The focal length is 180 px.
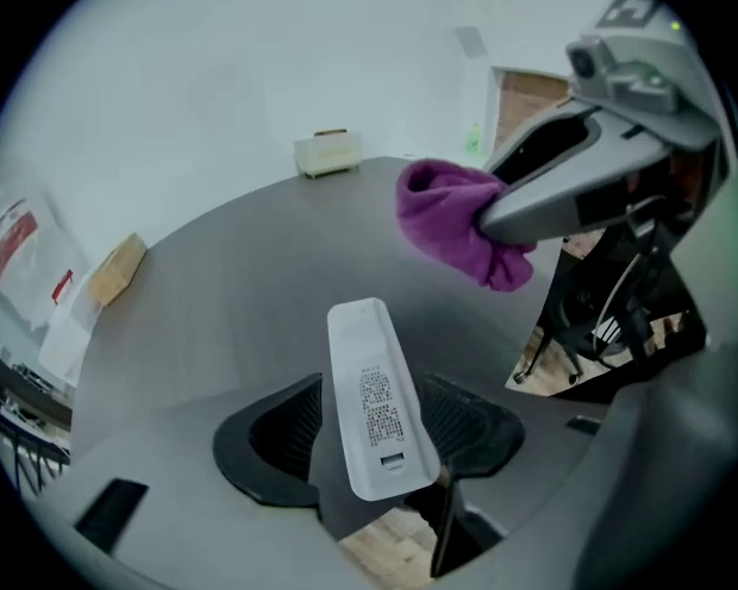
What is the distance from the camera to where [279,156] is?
0.502m

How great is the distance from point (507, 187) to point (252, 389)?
0.718ft

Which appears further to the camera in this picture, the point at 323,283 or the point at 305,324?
the point at 323,283

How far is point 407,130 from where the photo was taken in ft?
2.238

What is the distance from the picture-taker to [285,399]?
0.216 ft

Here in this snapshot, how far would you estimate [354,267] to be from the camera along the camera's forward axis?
20.4 centimetres

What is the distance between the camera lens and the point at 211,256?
256 millimetres

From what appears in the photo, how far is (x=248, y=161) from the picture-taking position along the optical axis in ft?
1.483

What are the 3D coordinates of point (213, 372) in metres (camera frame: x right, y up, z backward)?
(-0.140, -0.071, -0.125)

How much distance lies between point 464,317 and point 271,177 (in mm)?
738

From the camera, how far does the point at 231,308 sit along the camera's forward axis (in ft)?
0.571

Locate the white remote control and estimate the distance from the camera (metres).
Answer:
(366, 356), 0.114 metres

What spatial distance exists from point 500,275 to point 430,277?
3.26 inches

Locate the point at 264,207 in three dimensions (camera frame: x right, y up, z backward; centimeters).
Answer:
(-25.8, 21.5, -37.9)

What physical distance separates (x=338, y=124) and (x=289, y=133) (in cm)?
20.1

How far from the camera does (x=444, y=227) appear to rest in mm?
87

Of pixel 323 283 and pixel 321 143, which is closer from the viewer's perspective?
pixel 323 283

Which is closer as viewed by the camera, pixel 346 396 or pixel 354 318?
pixel 346 396
